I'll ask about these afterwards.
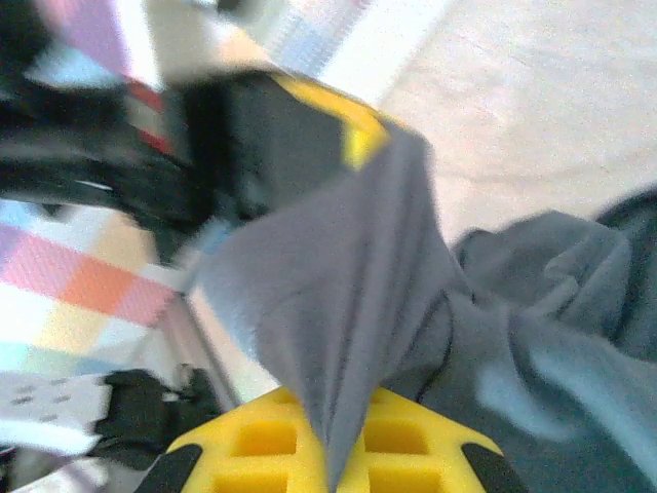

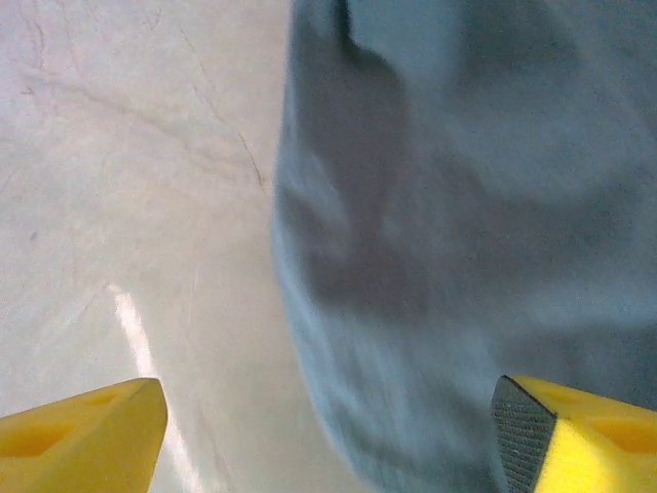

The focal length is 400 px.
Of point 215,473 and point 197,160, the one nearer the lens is point 215,473.
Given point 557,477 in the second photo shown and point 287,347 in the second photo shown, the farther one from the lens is point 287,347 in the second photo shown.
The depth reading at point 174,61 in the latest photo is 184mm.
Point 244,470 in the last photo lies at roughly 141mm from the camera.
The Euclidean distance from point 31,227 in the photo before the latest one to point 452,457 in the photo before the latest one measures 686mm.
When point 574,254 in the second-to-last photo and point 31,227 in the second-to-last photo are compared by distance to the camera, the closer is point 574,254 in the second-to-last photo.
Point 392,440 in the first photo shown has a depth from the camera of 73mm.
